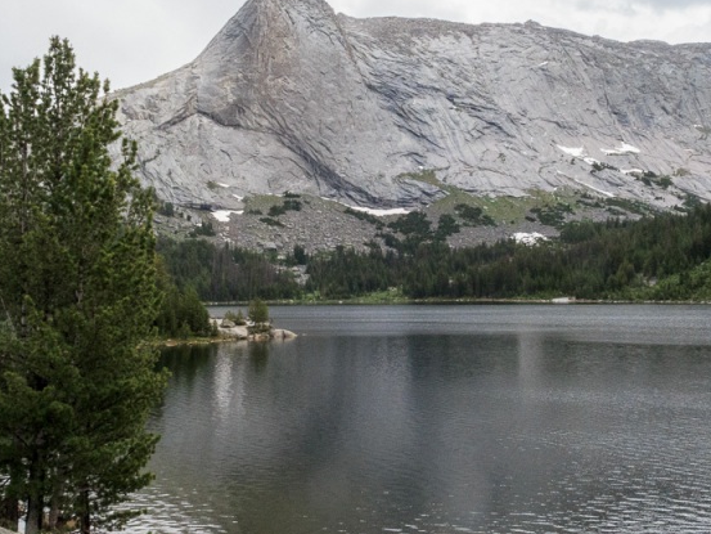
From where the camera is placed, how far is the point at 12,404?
2012cm

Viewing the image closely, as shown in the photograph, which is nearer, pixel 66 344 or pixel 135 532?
pixel 66 344

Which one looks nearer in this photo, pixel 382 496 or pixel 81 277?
pixel 81 277

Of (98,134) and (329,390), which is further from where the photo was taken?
(329,390)

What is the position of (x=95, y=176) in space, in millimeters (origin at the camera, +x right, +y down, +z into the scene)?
(-7697, -2681, 21661)

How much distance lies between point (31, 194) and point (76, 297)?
3.63 m

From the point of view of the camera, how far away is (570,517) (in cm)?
3578

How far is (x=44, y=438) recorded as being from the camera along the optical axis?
21.2 metres

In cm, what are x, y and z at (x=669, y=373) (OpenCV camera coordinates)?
(3417, 1161, 7801)

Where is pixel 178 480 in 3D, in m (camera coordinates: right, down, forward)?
(-10.46, 12.59, 43.71)

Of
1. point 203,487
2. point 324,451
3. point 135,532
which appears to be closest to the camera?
point 135,532

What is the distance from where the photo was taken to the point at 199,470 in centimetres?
4596

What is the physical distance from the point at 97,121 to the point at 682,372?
237 ft

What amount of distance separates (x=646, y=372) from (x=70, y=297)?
233 ft

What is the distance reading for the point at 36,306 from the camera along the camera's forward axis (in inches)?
867

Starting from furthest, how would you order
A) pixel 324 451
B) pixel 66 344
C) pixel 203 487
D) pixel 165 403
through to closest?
pixel 165 403 → pixel 324 451 → pixel 203 487 → pixel 66 344

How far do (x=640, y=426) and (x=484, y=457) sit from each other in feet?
48.2

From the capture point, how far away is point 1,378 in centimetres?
2157

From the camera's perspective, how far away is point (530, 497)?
1541 inches

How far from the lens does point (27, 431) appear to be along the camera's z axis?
21.0 meters

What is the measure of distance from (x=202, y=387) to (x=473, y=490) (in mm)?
44377

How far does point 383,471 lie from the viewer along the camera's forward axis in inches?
1771

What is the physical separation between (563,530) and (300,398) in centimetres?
4051
